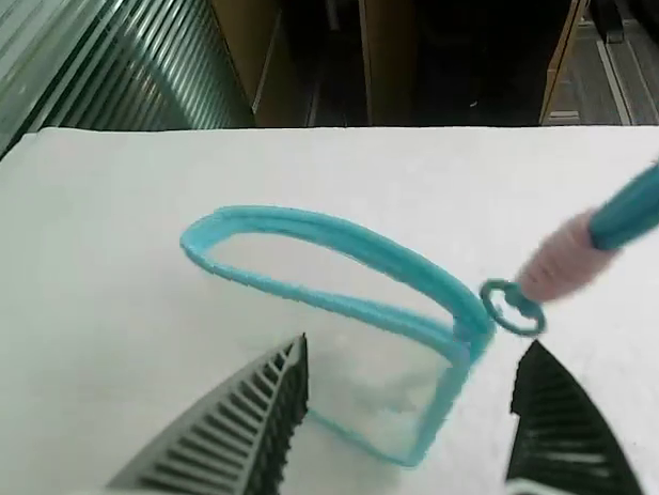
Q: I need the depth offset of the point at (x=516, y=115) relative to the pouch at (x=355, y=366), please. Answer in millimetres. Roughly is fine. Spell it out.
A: seven hundred seventy-eight millimetres
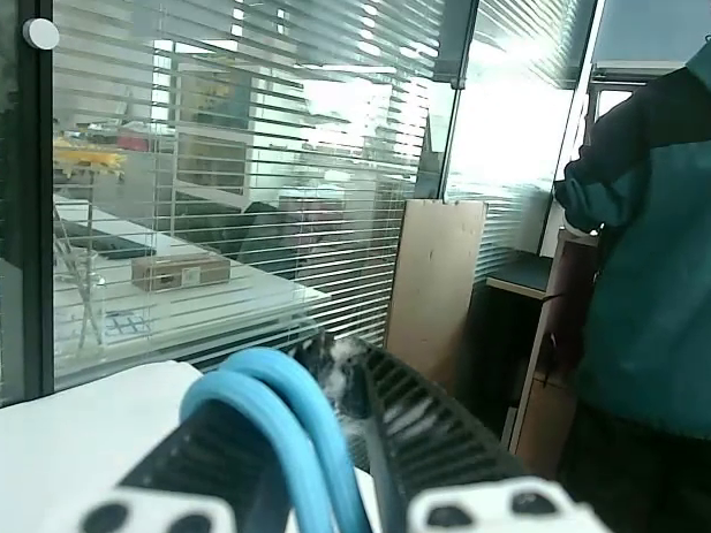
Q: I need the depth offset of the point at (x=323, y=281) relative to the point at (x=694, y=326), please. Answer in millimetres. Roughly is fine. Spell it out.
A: three hundred forty-two millimetres
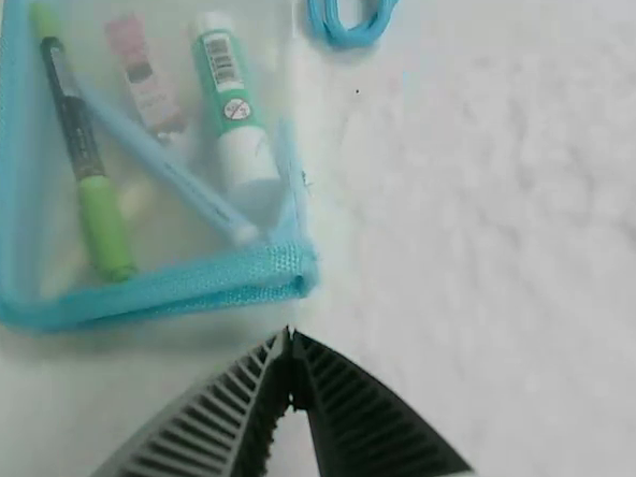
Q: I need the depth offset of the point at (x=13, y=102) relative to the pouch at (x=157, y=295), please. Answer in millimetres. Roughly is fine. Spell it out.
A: fifty-eight millimetres
